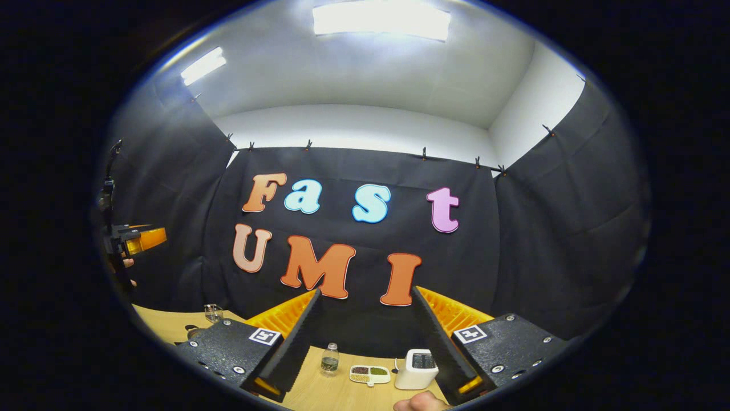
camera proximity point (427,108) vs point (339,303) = point (339,303)
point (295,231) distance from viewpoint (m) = 0.89
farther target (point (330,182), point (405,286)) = point (330,182)
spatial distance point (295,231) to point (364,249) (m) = 0.36
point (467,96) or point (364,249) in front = point (364,249)
